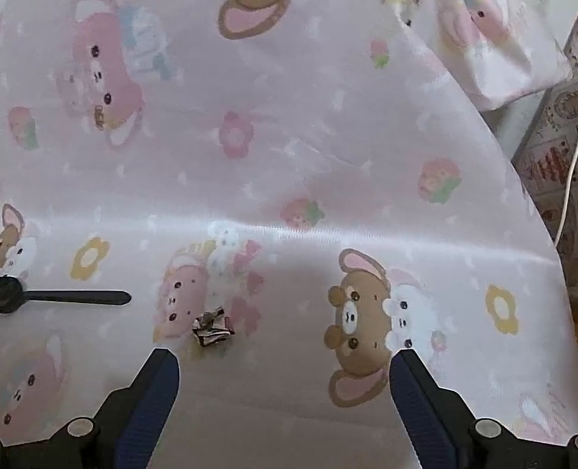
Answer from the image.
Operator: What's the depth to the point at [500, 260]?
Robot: Its depth is about 219 millimetres.
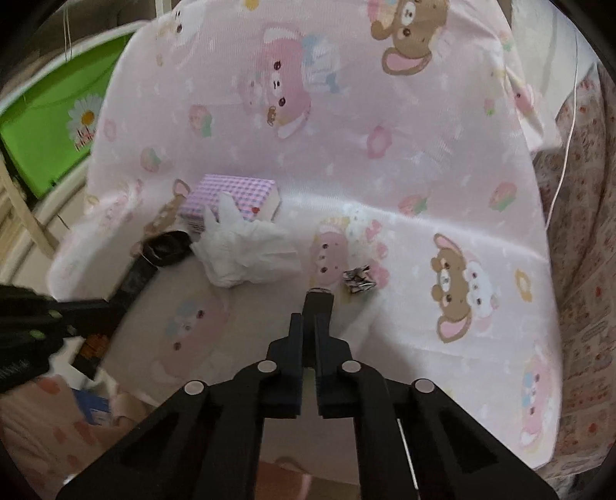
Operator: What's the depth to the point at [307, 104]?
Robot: Its depth is about 144 millimetres.
